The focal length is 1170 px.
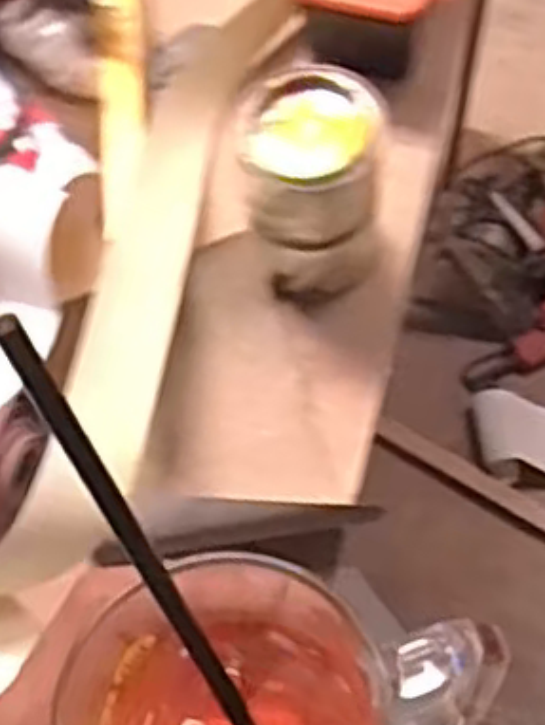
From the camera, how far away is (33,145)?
0.699 meters

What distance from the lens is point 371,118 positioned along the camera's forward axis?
0.605 m

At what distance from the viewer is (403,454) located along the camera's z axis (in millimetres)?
1629

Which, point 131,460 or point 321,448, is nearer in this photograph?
point 131,460

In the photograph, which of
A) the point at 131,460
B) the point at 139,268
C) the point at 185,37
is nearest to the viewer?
the point at 131,460

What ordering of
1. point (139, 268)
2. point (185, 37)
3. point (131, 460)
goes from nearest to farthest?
point (131, 460) → point (139, 268) → point (185, 37)

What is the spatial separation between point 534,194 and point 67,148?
1.184m

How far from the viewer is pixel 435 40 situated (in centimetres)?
74.9

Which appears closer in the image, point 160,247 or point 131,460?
point 131,460

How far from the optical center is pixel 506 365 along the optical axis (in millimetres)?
1704

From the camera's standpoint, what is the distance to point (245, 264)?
0.682 m

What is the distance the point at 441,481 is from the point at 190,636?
136.0 cm

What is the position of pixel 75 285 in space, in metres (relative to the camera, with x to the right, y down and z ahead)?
(-0.110, -0.042, 0.659)

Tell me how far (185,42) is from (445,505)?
3.094ft

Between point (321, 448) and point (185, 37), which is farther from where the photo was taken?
point (185, 37)

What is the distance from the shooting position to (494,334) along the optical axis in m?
1.693

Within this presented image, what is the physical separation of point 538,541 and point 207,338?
996 millimetres

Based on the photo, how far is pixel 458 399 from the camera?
175.1cm

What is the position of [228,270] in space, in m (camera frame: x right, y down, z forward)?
(-0.025, -0.052, 0.680)

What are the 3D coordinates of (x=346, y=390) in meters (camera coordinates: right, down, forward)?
(0.042, 0.016, 0.661)

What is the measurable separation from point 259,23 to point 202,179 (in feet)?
0.339

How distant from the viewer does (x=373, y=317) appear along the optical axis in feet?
2.240

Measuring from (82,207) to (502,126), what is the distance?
1241mm
